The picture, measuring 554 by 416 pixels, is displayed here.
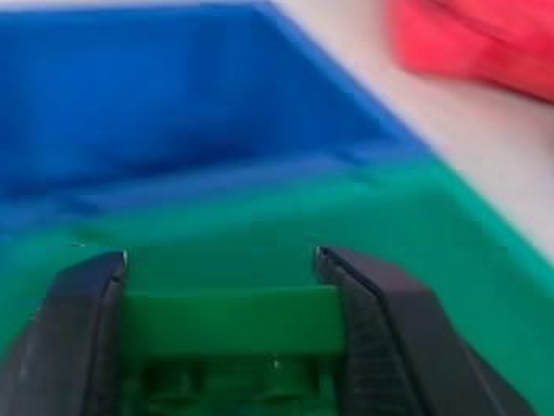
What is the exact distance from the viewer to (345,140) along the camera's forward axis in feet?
0.778

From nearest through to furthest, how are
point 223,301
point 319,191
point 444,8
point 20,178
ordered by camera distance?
point 223,301 → point 319,191 → point 20,178 → point 444,8

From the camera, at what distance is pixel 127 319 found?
85 millimetres

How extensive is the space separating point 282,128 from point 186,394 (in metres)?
0.190

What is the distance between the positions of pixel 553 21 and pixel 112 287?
0.398 m

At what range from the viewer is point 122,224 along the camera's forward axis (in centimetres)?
15.3

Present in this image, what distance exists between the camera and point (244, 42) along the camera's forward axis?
0.282m

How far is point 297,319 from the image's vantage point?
87mm

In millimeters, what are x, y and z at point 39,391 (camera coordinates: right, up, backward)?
(-23, -18, -60)

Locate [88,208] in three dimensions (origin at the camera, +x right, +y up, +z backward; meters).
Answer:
(-0.047, 0.000, -0.154)

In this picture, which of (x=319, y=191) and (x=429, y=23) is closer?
(x=319, y=191)

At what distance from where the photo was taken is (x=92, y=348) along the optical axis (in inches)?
2.57

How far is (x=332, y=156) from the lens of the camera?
203mm

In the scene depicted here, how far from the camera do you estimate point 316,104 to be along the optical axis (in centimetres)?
25.0

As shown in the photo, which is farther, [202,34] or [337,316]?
[202,34]

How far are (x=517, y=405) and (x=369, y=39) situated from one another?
422 millimetres

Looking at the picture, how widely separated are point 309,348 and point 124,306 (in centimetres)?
2.6

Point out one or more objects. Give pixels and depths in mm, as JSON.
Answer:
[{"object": "green block", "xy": [232, 322], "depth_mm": 87}]
